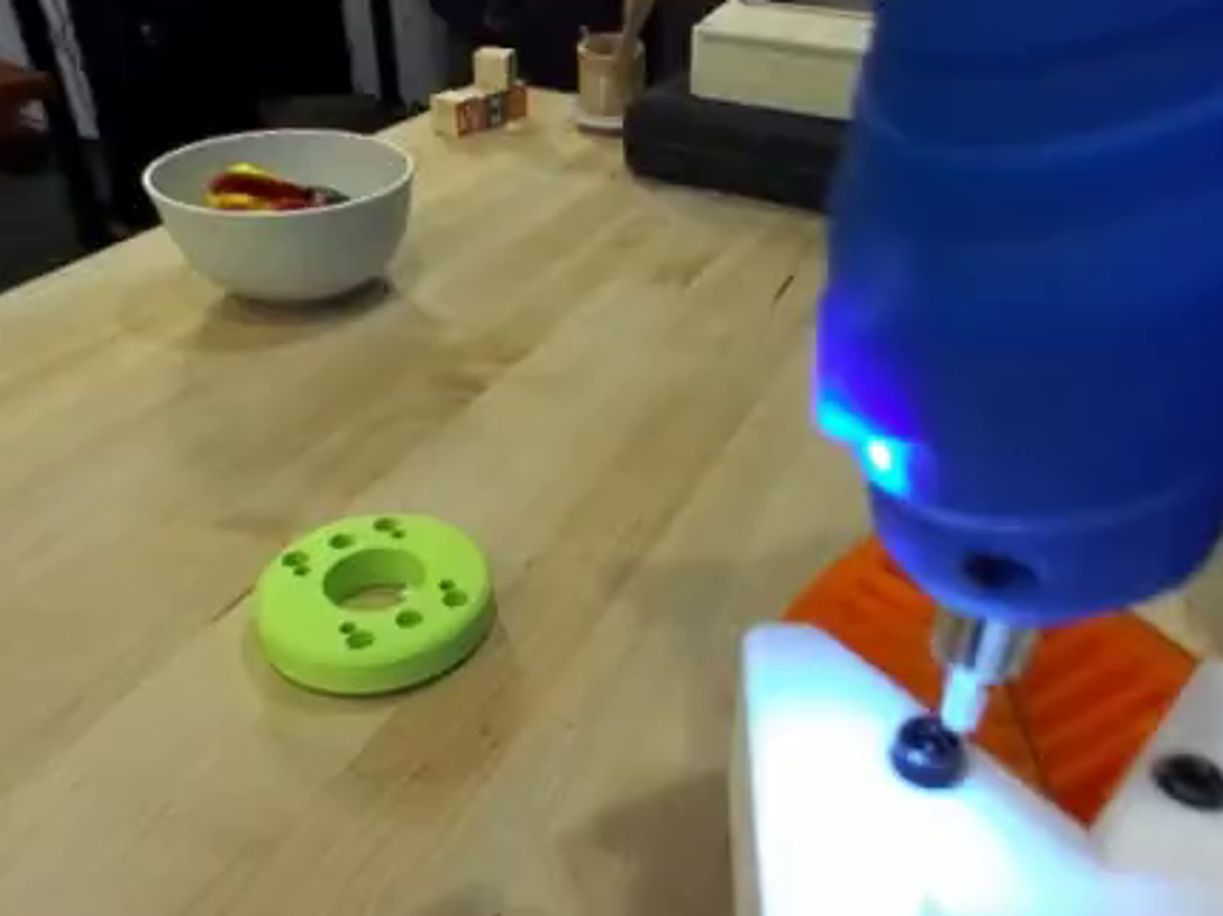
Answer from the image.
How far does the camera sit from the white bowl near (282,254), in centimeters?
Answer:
57.6 centimeters
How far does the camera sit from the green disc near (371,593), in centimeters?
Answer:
41.7 centimeters
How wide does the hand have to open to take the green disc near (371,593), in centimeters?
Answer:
8.6 centimeters
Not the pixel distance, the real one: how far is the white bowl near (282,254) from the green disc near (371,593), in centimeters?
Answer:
25.5 centimeters
